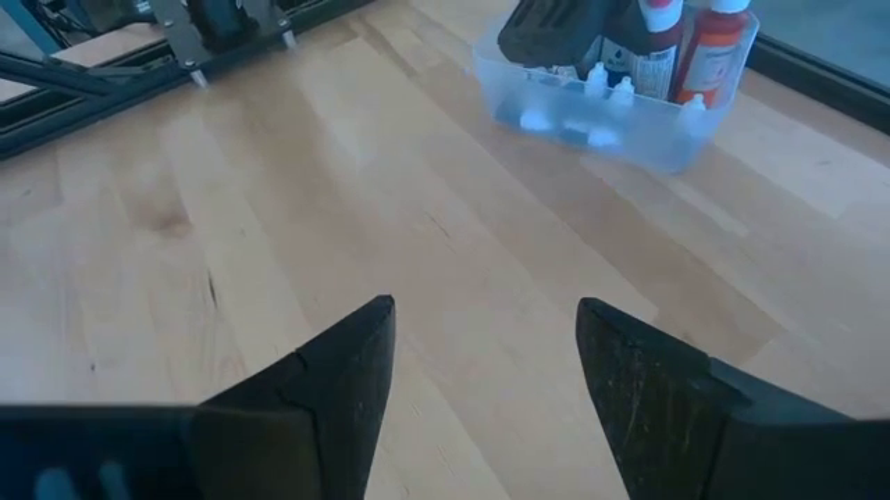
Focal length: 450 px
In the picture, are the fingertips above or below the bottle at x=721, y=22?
below

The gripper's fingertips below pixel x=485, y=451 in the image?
no

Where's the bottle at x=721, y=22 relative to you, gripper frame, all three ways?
7.1 inches right / 3.7 inches up / 9.7 inches forward

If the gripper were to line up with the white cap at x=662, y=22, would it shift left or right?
right

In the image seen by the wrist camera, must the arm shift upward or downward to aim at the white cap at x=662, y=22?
up

